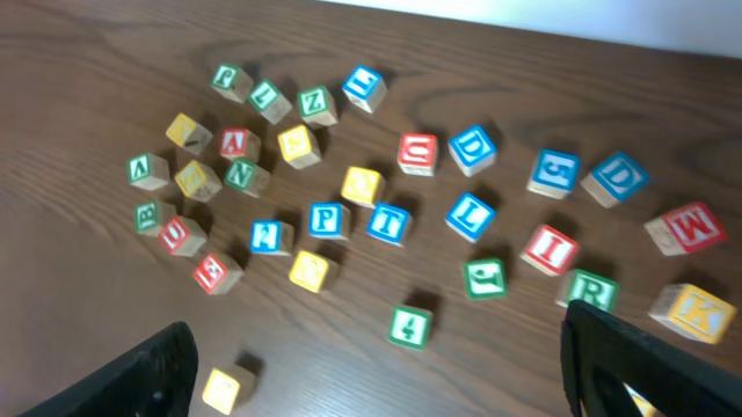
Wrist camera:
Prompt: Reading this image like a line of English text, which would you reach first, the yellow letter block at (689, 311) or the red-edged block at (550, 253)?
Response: The red-edged block.

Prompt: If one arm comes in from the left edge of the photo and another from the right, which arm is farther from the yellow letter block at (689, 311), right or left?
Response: Left.

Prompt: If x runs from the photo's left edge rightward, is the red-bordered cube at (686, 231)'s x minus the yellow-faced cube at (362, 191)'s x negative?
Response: No.

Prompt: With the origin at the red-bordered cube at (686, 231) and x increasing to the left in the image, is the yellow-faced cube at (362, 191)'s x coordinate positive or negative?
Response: Positive.

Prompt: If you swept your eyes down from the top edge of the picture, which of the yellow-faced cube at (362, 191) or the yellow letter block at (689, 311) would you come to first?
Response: The yellow-faced cube.

